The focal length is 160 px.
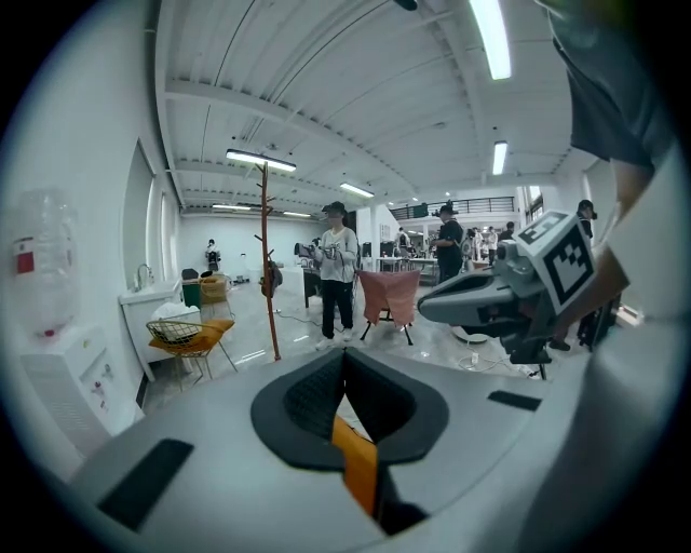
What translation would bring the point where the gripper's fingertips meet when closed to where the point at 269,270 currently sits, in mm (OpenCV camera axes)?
(-547, -67, 1000)

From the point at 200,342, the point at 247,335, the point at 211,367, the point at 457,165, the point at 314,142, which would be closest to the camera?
the point at 200,342

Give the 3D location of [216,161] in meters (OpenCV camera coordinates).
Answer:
(-2.514, -2.186, 2.338)

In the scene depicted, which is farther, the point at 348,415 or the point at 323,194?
the point at 323,194

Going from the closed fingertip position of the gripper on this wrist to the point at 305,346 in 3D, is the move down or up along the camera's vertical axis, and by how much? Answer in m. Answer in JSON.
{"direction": "down", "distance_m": 0.805}

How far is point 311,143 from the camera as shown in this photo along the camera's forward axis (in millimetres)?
2323

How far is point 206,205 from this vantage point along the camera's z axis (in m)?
3.959

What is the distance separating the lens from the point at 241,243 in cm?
483.9

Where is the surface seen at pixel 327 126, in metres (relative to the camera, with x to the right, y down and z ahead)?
(-0.252, -2.190, 1.963)

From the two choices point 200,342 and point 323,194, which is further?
point 323,194

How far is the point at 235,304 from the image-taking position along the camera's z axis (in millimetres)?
3144

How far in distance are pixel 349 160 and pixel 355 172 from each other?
1.806ft

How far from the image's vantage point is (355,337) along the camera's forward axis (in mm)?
1970

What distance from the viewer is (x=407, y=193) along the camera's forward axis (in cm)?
439.3

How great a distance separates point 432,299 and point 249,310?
3339mm

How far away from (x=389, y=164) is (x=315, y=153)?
1.586 m

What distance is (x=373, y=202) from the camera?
4878 mm

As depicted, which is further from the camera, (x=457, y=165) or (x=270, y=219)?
(x=270, y=219)

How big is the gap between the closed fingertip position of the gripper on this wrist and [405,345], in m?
1.918

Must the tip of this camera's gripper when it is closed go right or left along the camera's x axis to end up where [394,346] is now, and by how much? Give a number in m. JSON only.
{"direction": "right", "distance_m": 0.564}

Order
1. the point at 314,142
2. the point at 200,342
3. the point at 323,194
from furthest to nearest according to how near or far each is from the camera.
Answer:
the point at 323,194, the point at 314,142, the point at 200,342

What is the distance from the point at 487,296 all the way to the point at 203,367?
6.682 ft

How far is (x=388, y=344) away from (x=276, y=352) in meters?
1.223

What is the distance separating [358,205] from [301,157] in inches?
109.05

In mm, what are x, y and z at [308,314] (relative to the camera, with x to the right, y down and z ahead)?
(-616, 722, 2689)

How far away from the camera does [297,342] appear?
1.838 metres

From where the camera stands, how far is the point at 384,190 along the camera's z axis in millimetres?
4520
